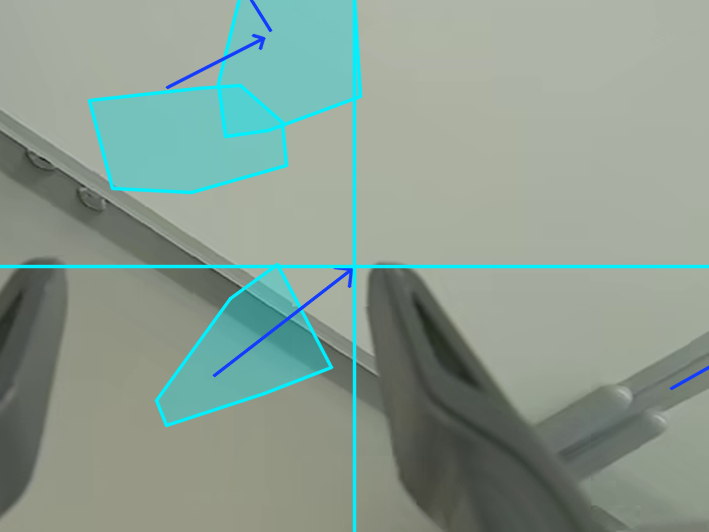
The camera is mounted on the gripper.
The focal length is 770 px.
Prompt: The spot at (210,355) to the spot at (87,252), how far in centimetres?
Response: 17.4

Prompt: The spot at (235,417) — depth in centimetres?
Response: 79.0

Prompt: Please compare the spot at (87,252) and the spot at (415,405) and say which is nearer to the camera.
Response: spot at (415,405)

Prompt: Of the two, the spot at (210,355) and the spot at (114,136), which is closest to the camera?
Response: spot at (114,136)

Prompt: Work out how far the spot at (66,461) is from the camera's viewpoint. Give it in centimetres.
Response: 60.9

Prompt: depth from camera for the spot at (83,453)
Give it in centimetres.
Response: 62.8

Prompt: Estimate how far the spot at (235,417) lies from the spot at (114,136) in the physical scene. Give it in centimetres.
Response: 31.6

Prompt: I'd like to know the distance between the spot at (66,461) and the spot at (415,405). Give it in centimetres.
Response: 59.3

